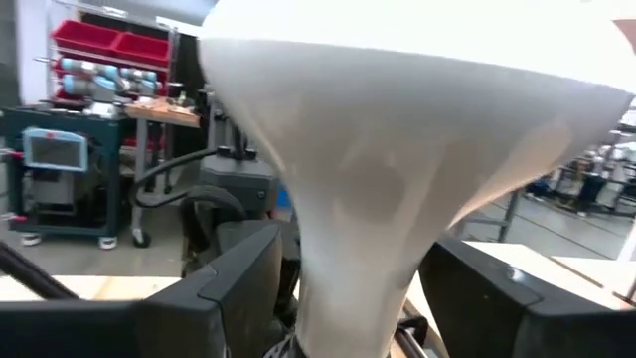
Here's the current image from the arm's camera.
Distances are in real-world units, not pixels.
> What is the distance between the spot at 166,210 and the spot at 262,175, measured point to point?
roughly 110.6 inches
> For this image, is the spot at 364,275 less than 2 inches away from the camera?
no
> What depth would a depth sensor at the camera report for the spot at 166,210?
roughly 106.9 inches
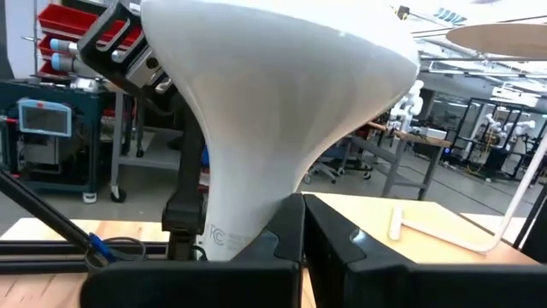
> What is the distance between the spot at 273,87 and the spot at 201,55, measured point to point?
roughly 0.9 inches
> For this image, is the spot at 273,87 less than 4.7 inches away from the camera?
yes
> What depth would a depth sensor at the camera report for the spot at 122,138?
roughly 87.9 inches
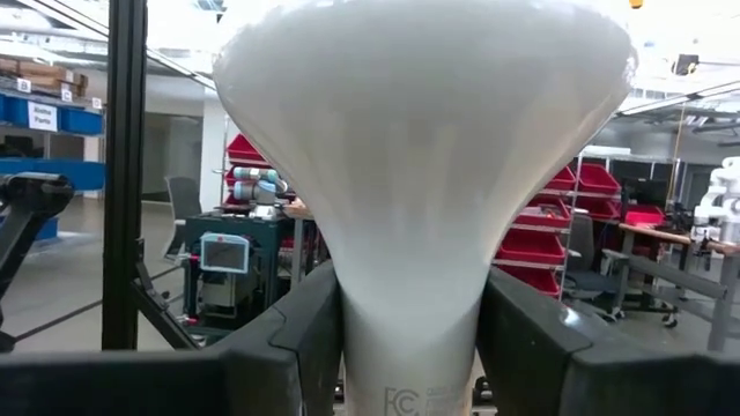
> What is the distance between the spot at 369,289 and the spot at 540,396, measured point to point?
roughly 1.5 inches
> For this image, is the spot at 526,150 less than 2 inches away from the camera?
no
> What depth would a depth sensor at the camera report for the spot at 540,396?
roughly 2.7 inches
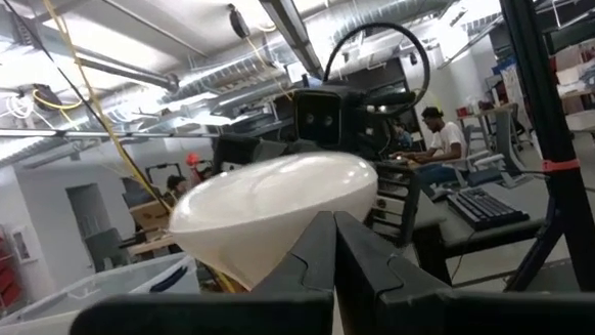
> What is the distance between the spot at 474,249 and the spot at 198,296, measured point to point?
roughly 46.1 inches
> For this image, is the spot at 360,7 less than 100 inches away from the camera?
no
> What depth would a depth sensor at the camera report for the spot at 198,296?
roughly 1.4 inches
